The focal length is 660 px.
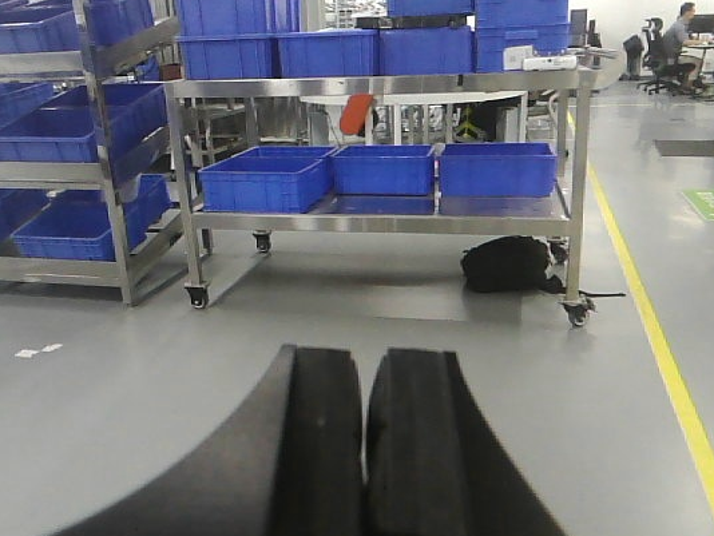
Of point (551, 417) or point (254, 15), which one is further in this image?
point (254, 15)

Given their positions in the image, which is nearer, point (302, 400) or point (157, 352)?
point (302, 400)

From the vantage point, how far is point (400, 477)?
0.258 ft

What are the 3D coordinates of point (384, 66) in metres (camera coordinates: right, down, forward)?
(0.094, -0.698, 2.261)

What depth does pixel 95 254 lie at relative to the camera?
2.499 m

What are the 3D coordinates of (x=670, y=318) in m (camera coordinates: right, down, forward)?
(1.073, 0.173, 2.301)

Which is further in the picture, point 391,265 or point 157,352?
point 391,265

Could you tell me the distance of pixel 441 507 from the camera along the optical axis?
7.4cm

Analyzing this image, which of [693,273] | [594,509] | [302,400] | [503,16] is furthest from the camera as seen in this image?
[693,273]

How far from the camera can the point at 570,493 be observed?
1.464 metres

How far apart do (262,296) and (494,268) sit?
0.905 m

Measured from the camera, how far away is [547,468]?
1.548 m

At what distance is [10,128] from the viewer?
2520 mm

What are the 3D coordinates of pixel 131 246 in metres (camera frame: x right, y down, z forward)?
(-0.901, -0.086, 2.625)

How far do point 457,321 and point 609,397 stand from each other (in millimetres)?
615

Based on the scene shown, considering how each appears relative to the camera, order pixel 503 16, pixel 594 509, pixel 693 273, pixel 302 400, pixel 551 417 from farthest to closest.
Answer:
pixel 693 273
pixel 503 16
pixel 551 417
pixel 594 509
pixel 302 400

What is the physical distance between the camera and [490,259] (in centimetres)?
254.5

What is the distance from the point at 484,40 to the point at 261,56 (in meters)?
0.751

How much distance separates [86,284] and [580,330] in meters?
1.827

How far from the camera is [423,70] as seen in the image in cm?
223.7

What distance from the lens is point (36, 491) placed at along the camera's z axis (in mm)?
1521

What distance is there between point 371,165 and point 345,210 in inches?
12.04

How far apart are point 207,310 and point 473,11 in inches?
55.86
